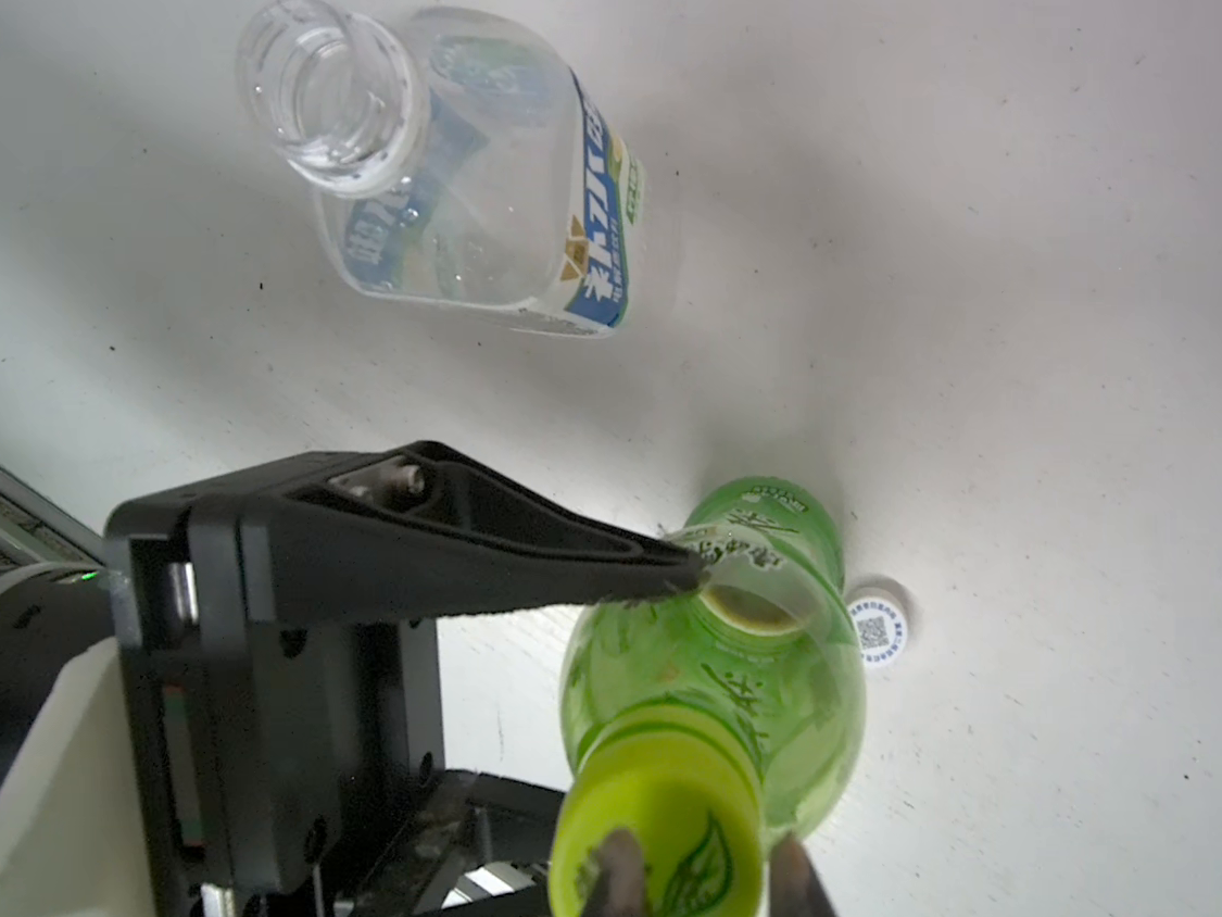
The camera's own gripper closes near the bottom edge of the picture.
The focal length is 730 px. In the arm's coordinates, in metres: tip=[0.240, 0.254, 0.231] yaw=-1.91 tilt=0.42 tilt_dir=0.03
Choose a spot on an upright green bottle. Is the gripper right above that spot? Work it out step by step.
Upright green bottle: at (809, 710)
Spot straight below the gripper: (700, 882)
Error right in the picture ~ 0.013 m
Error up in the picture ~ 0.001 m
Picture right, in the arm's axes = (cos(yaw), sin(yaw)) = (cos(-1.91), sin(-1.91)) = (-0.333, -0.943)
Picture up, in the arm's axes = (-sin(yaw), cos(yaw)) = (0.943, -0.333)
Move = error right * picture right + error up * picture up = 0.013 * (-0.333, -0.943) + 0.001 * (0.943, -0.333) = (-0.003, -0.013) m
New position = tip + move = (0.240, 0.254) + (-0.003, -0.013) = (0.237, 0.241) m
Length of the move = sqrt((-0.003)**2 + (-0.013)**2) = 0.013 m
Lined up (within 0.02 m)? 0.013 < 0.02, so yes
